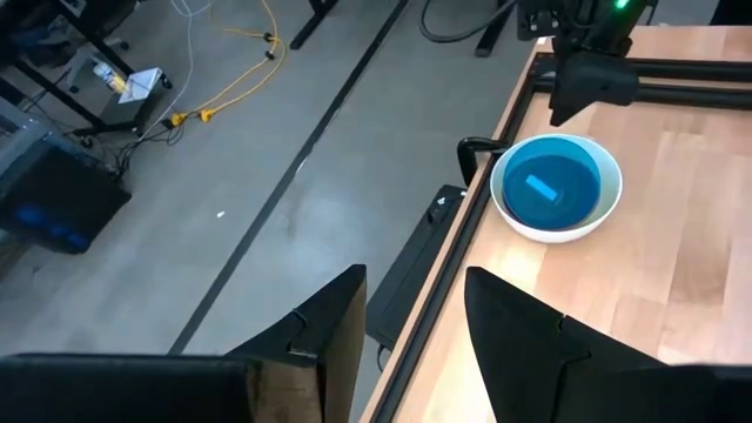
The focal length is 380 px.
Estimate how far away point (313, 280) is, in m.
1.666
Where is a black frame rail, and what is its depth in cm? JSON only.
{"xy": [672, 69], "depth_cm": 57.3}
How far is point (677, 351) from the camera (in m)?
0.410
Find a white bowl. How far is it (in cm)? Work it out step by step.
Position in the image: (612, 183)
Edges: (513, 227), (597, 143)
Span in the image = √((597 - 513)² + (227 - 143)²) = 119 px
True span ≈ 15.6 cm
Depth = focal length × true span / span in the image = 380 × 15.6 / 119 = 49.8 cm
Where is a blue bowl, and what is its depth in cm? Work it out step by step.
Position in the image: (552, 175)
Edges: (551, 136), (551, 229)
Span in the image = 229 - 136 = 93 px
True span ≈ 13.0 cm
Depth = focal length × true span / span in the image = 380 × 13.0 / 93 = 53.1 cm
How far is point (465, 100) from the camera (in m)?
1.937
